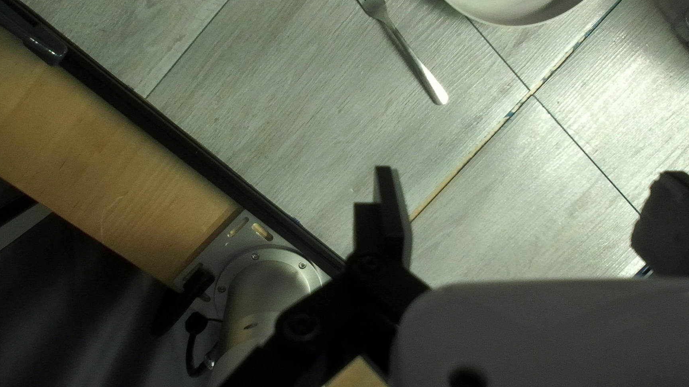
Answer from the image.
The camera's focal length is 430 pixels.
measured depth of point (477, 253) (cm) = 54.8
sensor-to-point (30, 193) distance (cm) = 45.0
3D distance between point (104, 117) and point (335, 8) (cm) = 26.2
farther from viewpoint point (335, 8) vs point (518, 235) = point (518, 235)
